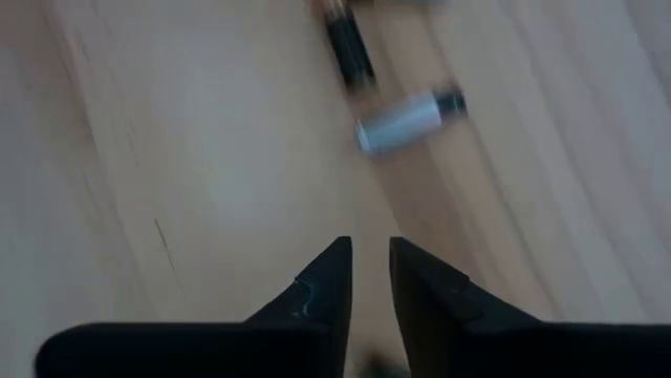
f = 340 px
In the wrist view, the vertical jog that puts the tool tip in line with the black-and-silver battery at (396, 127) is 0.03 metres up.
The lateral correction needed for the black-and-silver battery at (396, 127) is to the right.
Moving straight along its axis, the tool tip reaches the level of the black-and-silver battery at (396, 127) after 0.05 metres.
